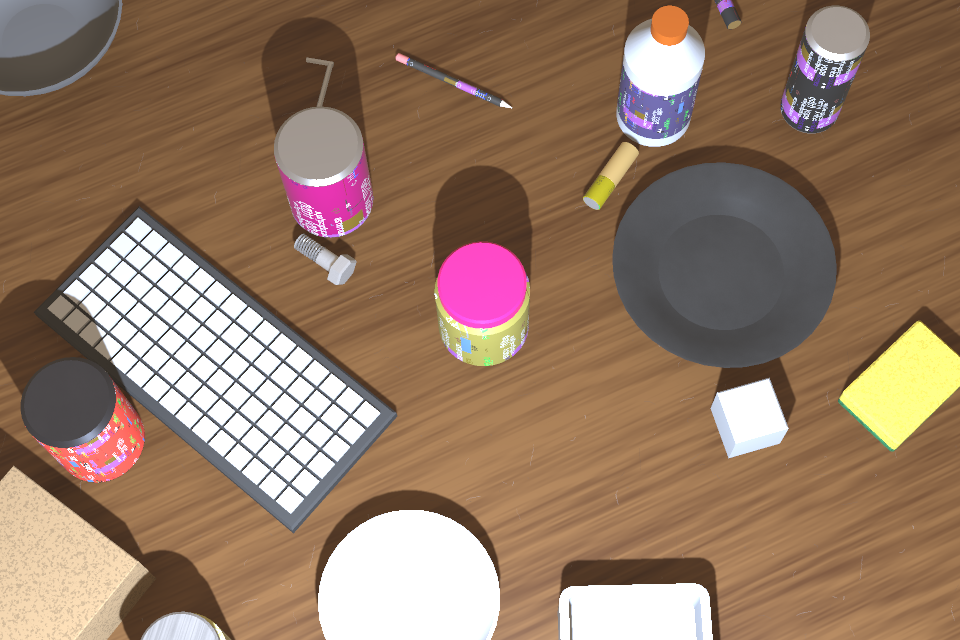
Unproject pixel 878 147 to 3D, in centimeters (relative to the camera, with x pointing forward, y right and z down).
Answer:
(137.0, 35.8, -15.5)

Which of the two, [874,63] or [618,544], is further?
[874,63]

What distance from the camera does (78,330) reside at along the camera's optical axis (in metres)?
1.302

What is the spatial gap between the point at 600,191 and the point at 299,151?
0.269m

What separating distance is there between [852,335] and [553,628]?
359 mm

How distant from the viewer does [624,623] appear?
121.8 cm

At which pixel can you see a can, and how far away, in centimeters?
[824,68], 127.0 centimeters

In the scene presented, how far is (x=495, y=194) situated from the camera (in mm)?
1360

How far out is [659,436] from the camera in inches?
50.26

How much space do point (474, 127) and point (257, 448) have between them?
1.164 ft

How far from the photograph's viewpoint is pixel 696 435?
4.188 ft

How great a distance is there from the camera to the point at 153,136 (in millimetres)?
1387

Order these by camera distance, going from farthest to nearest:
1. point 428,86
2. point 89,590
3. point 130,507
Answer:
point 428,86 > point 130,507 > point 89,590

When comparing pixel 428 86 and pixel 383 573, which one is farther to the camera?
pixel 428 86

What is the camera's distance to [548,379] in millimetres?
1296

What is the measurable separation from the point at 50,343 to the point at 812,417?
0.653m

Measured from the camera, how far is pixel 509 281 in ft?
4.006

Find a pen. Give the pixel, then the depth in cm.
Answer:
(451, 80), 139.5 cm

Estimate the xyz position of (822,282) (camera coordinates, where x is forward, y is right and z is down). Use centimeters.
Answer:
(130.3, 29.2, -3.2)
